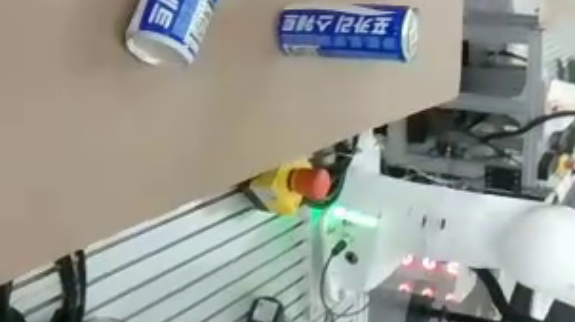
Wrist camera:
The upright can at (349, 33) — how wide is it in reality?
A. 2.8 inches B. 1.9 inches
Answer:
B. 1.9 inches
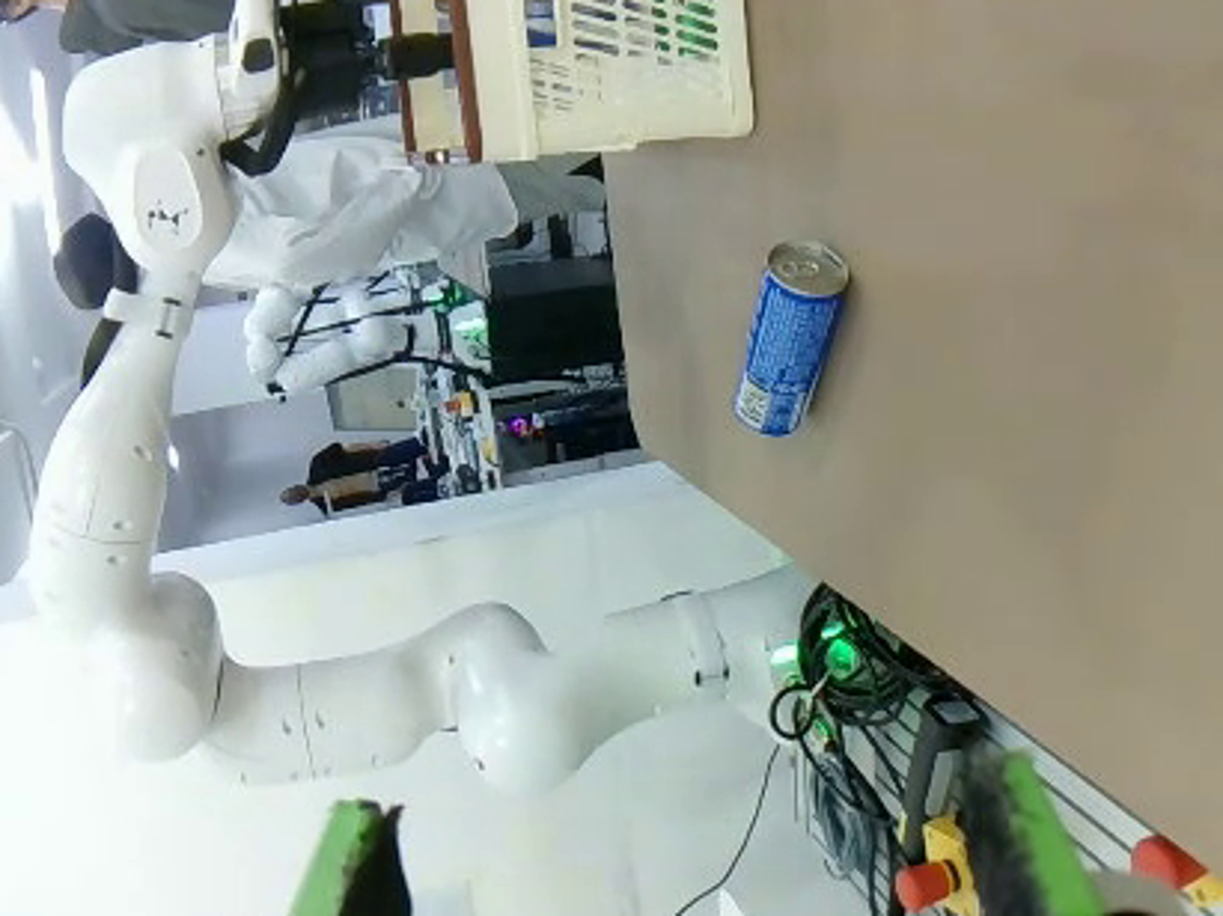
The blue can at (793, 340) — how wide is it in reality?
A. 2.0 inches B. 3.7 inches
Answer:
A. 2.0 inches
